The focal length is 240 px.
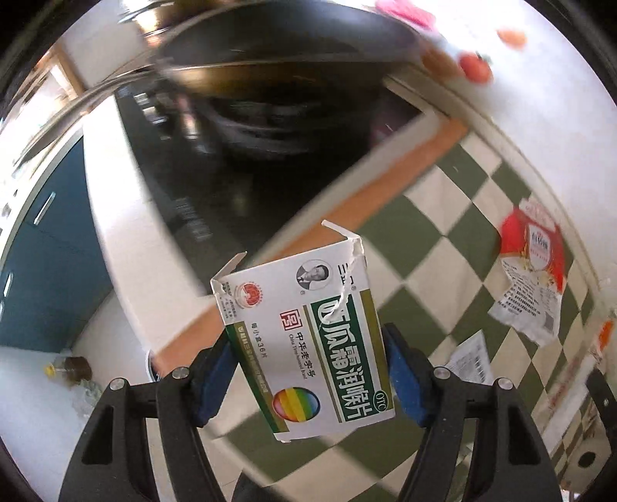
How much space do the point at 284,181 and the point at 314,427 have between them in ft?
0.798

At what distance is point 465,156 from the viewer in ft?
0.869

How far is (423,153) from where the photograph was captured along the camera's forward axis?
268 mm

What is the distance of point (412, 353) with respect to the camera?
0.085 metres

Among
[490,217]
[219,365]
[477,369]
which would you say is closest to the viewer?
[219,365]

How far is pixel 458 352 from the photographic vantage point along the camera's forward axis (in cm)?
19.9

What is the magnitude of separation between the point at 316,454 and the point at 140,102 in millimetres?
696

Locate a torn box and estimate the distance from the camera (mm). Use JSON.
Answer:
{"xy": [305, 344], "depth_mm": 99}

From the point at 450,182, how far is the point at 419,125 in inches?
4.34

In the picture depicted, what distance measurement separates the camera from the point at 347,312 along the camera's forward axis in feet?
0.325

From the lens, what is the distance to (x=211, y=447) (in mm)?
180

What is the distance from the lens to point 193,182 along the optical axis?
0.868 feet

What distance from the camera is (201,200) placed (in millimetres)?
256

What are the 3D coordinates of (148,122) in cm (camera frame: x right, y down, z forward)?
(-30.9, -26.7, 31.1)

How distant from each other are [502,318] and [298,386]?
260 mm

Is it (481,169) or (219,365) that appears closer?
(219,365)

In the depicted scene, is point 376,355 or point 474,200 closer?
point 376,355

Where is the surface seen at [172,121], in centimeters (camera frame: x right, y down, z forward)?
(-23.9, -24.5, 30.4)
